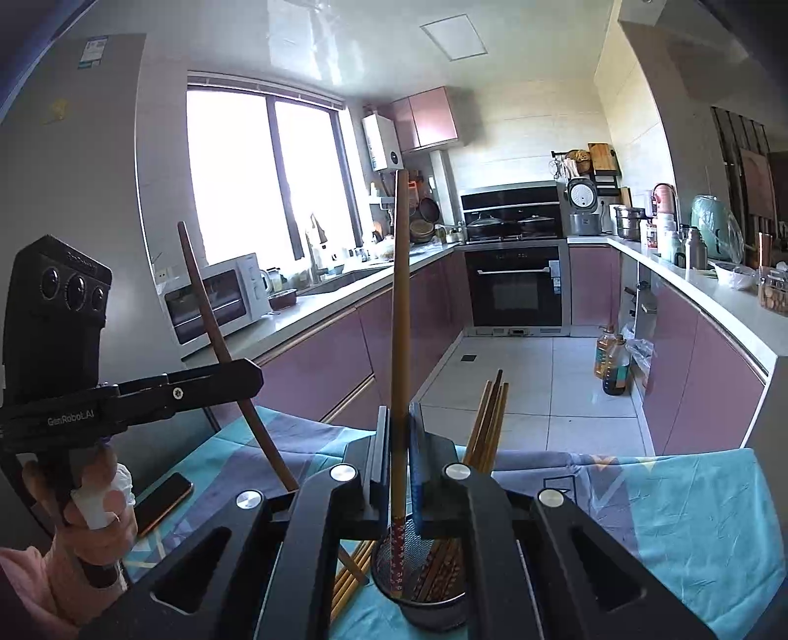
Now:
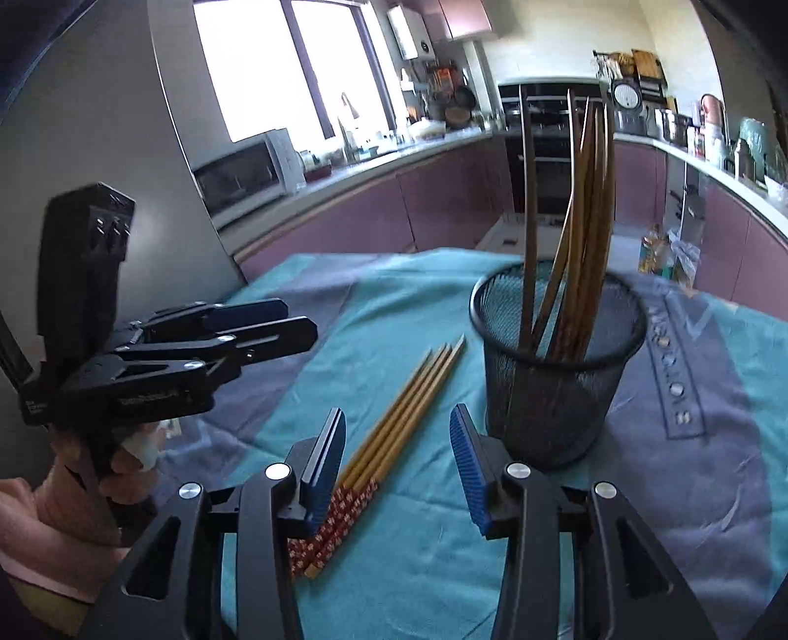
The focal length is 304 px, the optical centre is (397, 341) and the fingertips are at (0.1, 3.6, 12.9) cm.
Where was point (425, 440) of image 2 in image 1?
[353, 609]
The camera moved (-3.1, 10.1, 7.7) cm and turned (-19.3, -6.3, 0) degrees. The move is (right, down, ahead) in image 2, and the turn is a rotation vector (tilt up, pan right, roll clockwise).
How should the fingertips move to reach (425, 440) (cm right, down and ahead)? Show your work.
Match in image 1: (353, 609)
Lens distortion: too large to triangulate
Depth by eye: about 19.8 cm
Right of the camera: about 1.9 cm
Down from the camera: about 6.7 cm
From the fingertips = (right, down, depth) - fingertips = (1.9, 6.7, 19.8) - (0.1, 3.6, 12.9) = (1.8, 3.1, 6.9) cm
Between the fingers? no
